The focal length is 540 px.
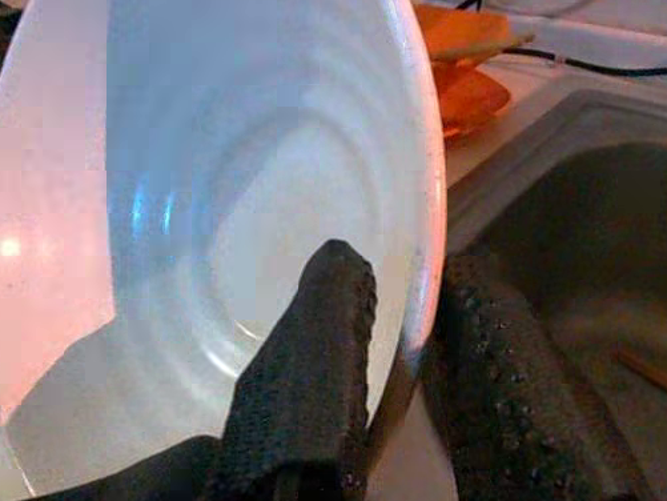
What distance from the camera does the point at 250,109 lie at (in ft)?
0.526

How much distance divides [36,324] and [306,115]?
112 millimetres

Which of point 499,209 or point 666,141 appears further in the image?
point 666,141

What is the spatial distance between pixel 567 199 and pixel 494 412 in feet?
1.140

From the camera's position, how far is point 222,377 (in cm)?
16.9

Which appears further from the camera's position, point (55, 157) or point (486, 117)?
point (486, 117)

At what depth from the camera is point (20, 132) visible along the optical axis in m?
0.175

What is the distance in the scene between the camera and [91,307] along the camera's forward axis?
0.184 meters

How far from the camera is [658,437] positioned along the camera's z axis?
1.281 ft

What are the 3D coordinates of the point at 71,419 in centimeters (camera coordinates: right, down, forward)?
(-7.9, 5.1, 16.7)

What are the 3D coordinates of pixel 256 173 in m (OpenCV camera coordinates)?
(-0.024, -0.023, 0.165)

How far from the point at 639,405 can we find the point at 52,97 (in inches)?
17.31

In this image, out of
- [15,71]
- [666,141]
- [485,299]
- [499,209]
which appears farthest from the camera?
[666,141]

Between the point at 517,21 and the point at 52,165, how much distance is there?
0.467 meters

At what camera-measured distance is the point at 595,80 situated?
1.509 ft

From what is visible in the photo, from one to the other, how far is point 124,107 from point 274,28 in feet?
0.215

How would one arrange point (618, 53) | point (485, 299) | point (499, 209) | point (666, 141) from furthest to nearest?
point (618, 53)
point (666, 141)
point (499, 209)
point (485, 299)

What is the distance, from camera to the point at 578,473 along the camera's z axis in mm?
55

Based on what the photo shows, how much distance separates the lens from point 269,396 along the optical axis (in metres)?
0.065

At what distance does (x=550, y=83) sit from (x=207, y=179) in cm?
38.8

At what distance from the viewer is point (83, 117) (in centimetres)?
17.9

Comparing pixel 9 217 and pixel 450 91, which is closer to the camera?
pixel 9 217

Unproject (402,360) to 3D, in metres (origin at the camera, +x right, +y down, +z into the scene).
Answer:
(0.010, 0.016, 0.080)
